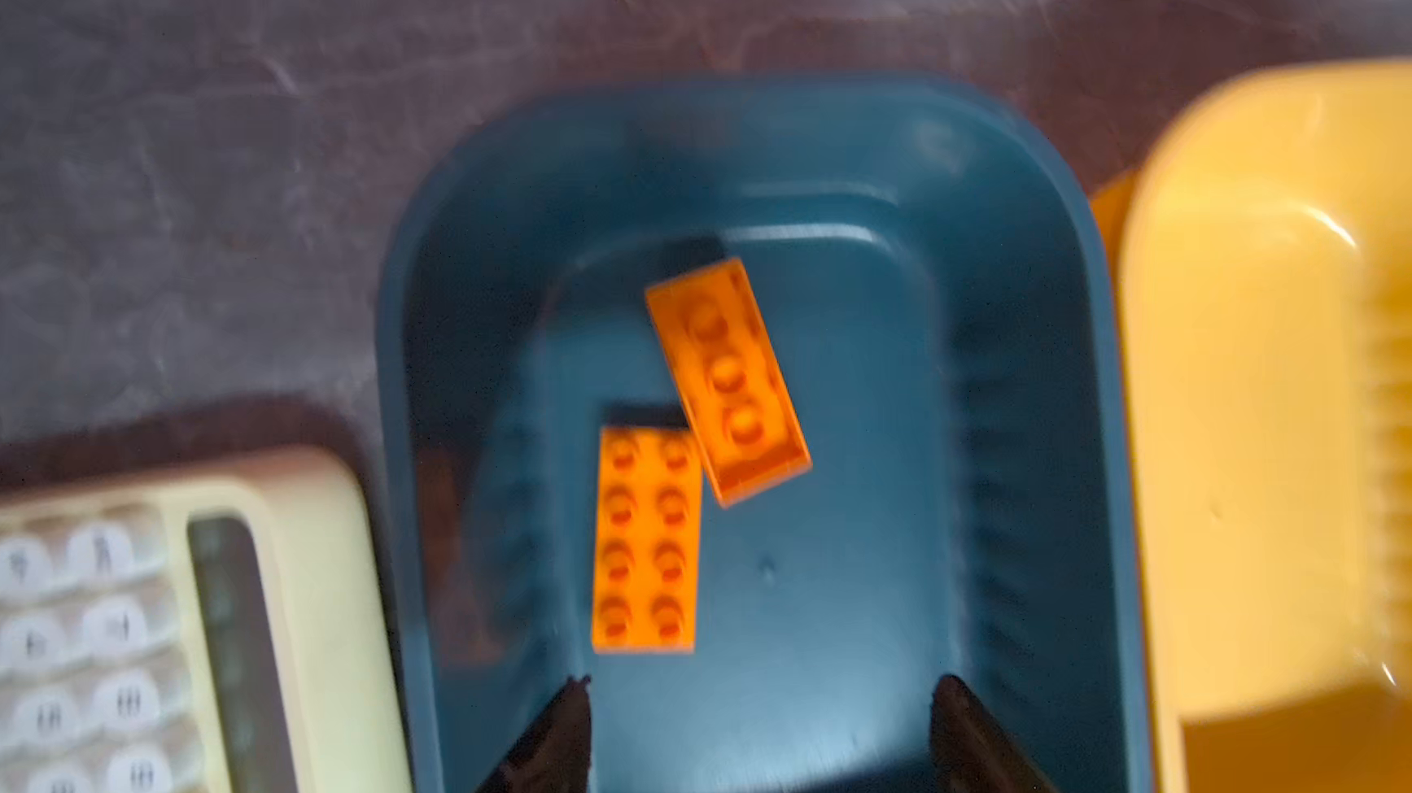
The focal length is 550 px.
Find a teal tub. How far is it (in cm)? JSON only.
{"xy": [1042, 353], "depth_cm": 14.6}
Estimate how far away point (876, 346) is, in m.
0.186
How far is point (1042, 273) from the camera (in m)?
0.140
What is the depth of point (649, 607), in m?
0.171
